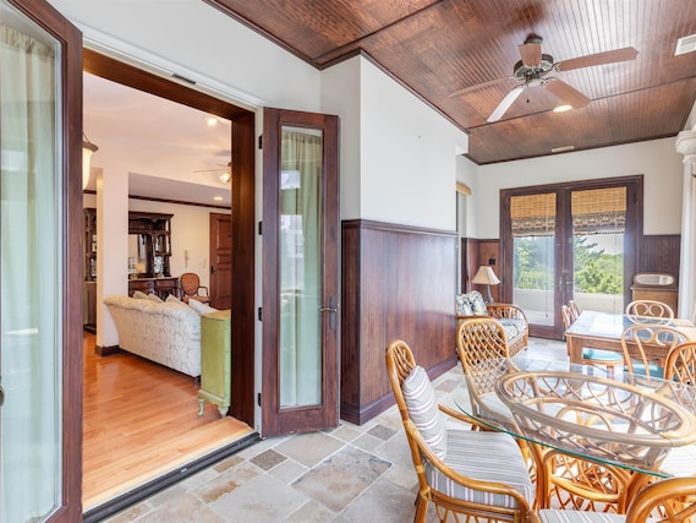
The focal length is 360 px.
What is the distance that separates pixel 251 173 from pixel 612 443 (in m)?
2.57

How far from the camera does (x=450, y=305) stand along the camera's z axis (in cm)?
437

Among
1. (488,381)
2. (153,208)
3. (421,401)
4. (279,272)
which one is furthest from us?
(153,208)

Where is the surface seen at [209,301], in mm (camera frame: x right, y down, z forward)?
(-2964, 867, 7769)

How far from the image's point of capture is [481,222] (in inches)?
257

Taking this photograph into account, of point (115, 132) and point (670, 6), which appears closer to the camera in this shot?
point (670, 6)

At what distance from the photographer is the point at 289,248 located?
2775mm

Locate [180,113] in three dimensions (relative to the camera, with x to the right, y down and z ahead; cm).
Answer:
(-177, -156, 382)

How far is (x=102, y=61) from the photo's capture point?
2.01 meters

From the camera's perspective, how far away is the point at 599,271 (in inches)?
215

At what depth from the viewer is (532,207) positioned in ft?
19.8

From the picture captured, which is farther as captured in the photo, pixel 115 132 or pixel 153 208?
pixel 153 208

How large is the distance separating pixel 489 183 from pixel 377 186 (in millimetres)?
4126

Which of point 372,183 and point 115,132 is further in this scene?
point 115,132

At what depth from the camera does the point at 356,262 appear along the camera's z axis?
2952 millimetres

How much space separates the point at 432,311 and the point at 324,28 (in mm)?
2806

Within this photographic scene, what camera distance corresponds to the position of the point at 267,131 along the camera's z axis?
261 centimetres

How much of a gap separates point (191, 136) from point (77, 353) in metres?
3.55

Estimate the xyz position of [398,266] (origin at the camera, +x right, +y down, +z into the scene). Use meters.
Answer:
(0.47, 0.05, 3.39)

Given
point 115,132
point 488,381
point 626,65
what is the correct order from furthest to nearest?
point 115,132, point 626,65, point 488,381

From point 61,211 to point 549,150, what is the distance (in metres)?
6.18

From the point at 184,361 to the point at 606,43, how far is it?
479cm

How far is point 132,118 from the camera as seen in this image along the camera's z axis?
395 cm
